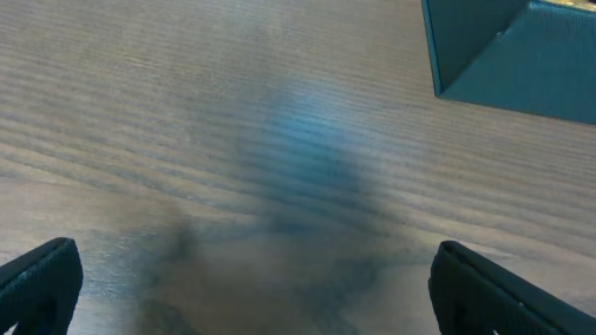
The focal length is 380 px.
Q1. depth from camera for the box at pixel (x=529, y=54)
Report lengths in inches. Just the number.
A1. 7.7

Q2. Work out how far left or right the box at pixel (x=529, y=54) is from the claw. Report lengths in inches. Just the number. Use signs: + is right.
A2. +5.6

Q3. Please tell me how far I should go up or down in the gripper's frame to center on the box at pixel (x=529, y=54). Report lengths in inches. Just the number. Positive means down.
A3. -0.8

